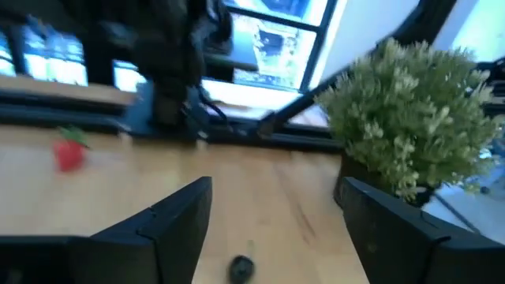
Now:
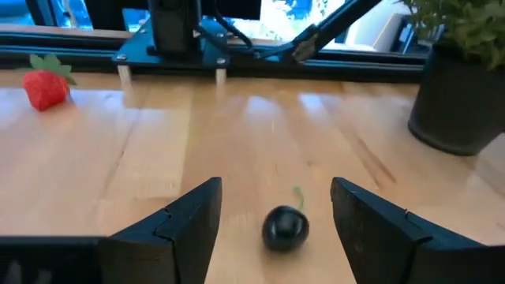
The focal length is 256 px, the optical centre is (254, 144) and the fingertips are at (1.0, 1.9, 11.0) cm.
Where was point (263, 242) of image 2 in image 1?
[227, 279]
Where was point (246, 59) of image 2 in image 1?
[222, 133]
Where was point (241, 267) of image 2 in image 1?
out of view
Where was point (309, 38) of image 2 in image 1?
[269, 120]
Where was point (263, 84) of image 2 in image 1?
[233, 151]
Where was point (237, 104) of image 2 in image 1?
[212, 169]
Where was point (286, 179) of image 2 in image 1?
[244, 233]
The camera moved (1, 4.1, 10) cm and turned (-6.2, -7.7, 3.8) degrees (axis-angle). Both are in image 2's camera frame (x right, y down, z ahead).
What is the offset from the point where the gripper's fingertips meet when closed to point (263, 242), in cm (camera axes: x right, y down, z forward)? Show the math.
Same point in image 1: (227, 279)
Lens distortion: small
Corrected for the turn = (227, 279) rotated by (6.2, 7.7, -3.8) degrees = (270, 245)
Disparity in x = 270 - 263 = 7 px, too small to triangulate
Depth: about 14.3 cm
Right of the camera = (x - centre x) * depth / focal length = (263 - 254) * 14.3 / 256 = 0.5 cm
Down from the camera = (y - centre y) * depth / focal length = (242 - 144) * 14.3 / 256 = 5.5 cm
Offset = (right, down, depth) - fingertips = (0.5, 5.5, 14.3) - (1.0, 1.9, 11.0) = (-0.5, 3.6, 3.3) cm
If I closed now, would that point be between the fingertips? no
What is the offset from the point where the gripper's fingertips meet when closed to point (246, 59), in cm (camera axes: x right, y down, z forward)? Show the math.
Same point in image 1: (222, 133)
Lens distortion: small
Corrected for the turn = (222, 133) rotated by (6.2, 7.7, -3.8) degrees = (255, 106)
Disparity in y = 106 - 59 = 47 px
Pixels from centre = 106 - 144 = -38 px
Depth = (focal length * move down - pixels from centre * move ahead) / disparity = (256 * 4.1 - (-38) * 10) / 47 = (1049.6 - (-380)) / 47 = 1429.6 / 47 = 30.4 cm
Right of the camera = (x - centre x) * depth / focal length = (246 - 254) * 30.4 / 256 = -0.9 cm
Down from the camera = (y - centre y) * depth / focal length = (59 - 144) * 30.4 / 256 = -10.1 cm
Offset = (right, down, depth) - fingertips = (-0.9, -10.1, 30.4) - (1.0, 1.9, 11.0) = (-1.9, -12.0, 19.4) cm
If I closed now, would that point be between the fingertips? no
